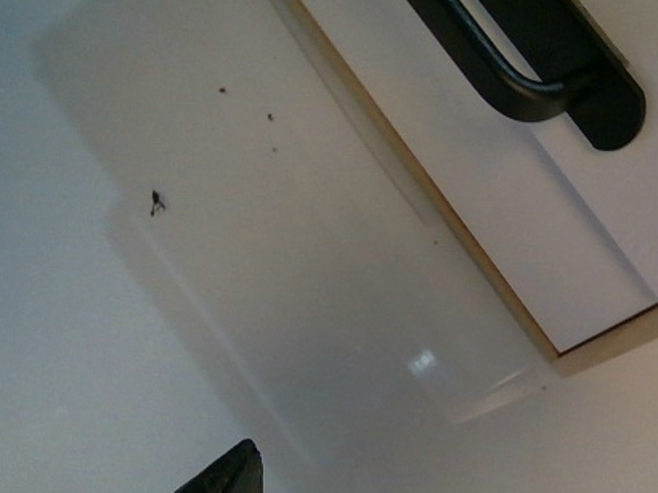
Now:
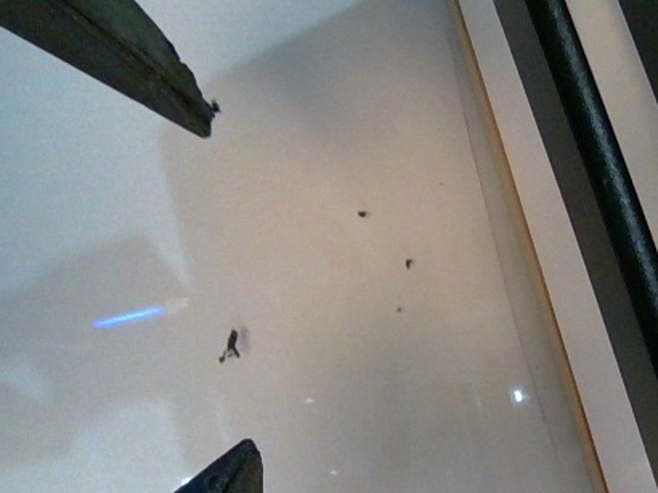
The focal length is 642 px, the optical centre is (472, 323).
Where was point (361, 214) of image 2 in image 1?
[221, 91]
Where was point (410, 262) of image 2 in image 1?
[271, 117]
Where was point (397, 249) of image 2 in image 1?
[257, 112]
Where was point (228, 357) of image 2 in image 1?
[156, 212]
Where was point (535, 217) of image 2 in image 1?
[350, 52]
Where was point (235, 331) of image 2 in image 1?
[155, 191]
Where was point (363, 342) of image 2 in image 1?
[255, 179]
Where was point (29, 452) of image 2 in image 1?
[24, 314]
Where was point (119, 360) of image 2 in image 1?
[70, 234]
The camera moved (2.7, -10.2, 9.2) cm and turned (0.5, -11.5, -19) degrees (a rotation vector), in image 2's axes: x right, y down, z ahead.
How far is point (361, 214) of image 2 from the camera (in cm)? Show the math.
Same point in image 1: (221, 91)
Lens distortion: small
With the camera's turn undone = (221, 91) rotated by (-0.5, 11.5, 19) degrees = (441, 62)
Disparity in y = 62 − 214 = -152 px
Pixels from centre = 62 − 323 = -261 px
Depth = (focal length × move down − pixels from centre × move ahead) ÷ disparity = (642 × (-10.2) − (-261) × 9.2) ÷ (-152) = (-6548.4 − (-2401.2)) ÷ (-152) = -4147.2 ÷ (-152) = 27.3 cm
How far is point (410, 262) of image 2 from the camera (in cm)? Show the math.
Same point in image 1: (271, 117)
Lens distortion: small
With the camera's turn undone = (271, 117) rotated by (-0.5, 11.5, 19) degrees = (477, 98)
Disparity in y = 98 − 262 = -164 px
Pixels from centre = 98 − 323 = -225 px
Depth = (focal length × move down − pixels from centre × move ahead) ÷ disparity = (642 × (-10.2) − (-225) × 9.2) ÷ (-164) = (-6548.4 − (-2070)) ÷ (-164) = -4478.4 ÷ (-164) = 27.3 cm
